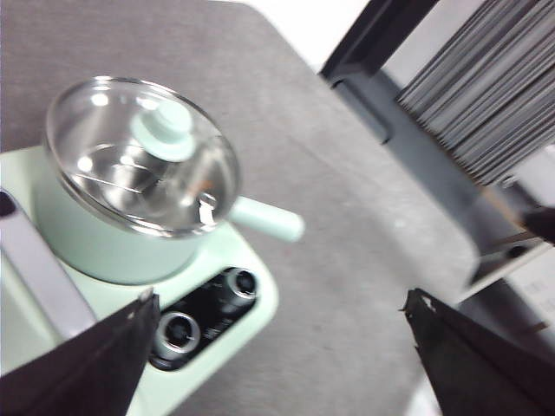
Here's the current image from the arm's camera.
Query: From the fingertips, how far forward (along the gripper axis) is the lid in cm? Number only.
Result: 19.4
Query: quick check: the lid left or right of the tool tip
Result: left
Query: In the gripper frame, how far must I translate up or down so I'm aligned with the lid in cm?
Result: up by 1.4
